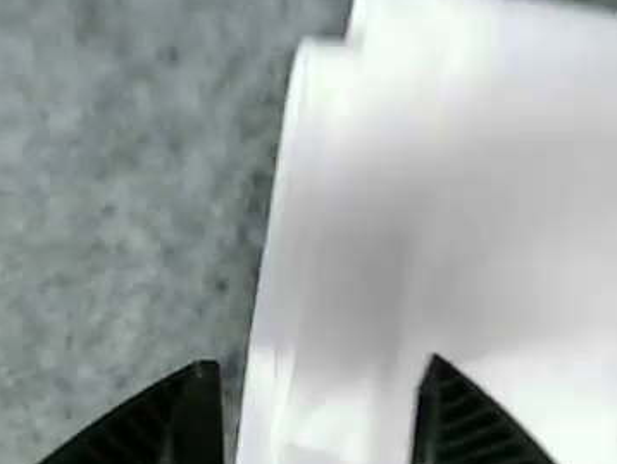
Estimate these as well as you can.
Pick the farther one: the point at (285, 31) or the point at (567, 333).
point at (567, 333)
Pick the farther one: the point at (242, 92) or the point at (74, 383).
point at (74, 383)
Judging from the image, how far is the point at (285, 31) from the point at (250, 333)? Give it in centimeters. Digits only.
5.2
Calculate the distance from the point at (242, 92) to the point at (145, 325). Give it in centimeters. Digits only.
4.5
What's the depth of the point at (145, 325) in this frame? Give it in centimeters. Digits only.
13.4
